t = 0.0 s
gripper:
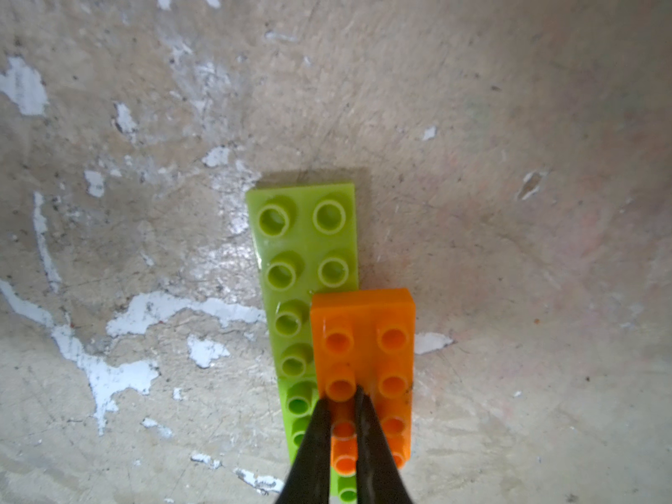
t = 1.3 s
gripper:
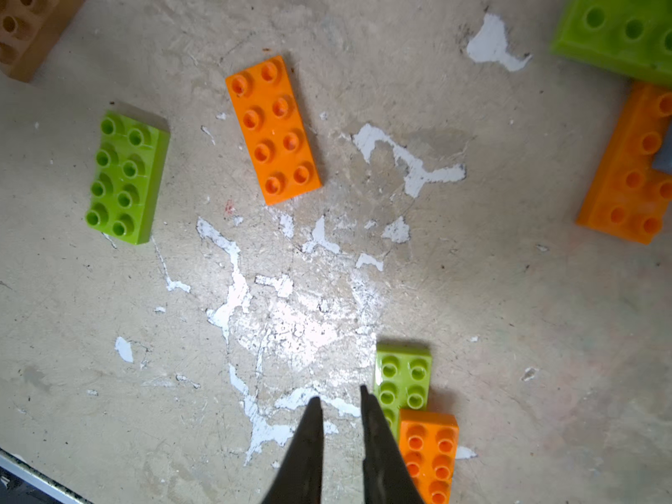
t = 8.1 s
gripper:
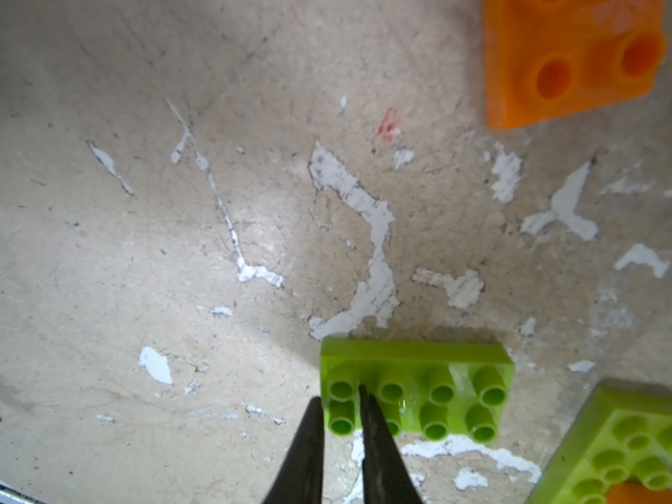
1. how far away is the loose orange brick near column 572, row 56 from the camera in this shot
5.8 centimetres.
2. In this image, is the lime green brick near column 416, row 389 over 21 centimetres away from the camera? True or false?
False.
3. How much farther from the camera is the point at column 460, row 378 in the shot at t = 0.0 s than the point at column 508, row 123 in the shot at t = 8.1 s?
5.3 centimetres.
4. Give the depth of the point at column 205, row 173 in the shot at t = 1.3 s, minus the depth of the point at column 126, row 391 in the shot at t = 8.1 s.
4.6 centimetres.
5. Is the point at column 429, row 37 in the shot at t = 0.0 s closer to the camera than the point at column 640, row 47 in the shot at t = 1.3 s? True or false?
True.
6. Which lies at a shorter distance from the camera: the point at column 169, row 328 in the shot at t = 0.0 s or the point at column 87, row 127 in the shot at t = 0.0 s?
The point at column 87, row 127 in the shot at t = 0.0 s.
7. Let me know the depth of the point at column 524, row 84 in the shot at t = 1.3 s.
14.1 centimetres.
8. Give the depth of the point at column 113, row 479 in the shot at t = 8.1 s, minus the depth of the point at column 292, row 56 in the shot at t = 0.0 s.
6.4 centimetres.
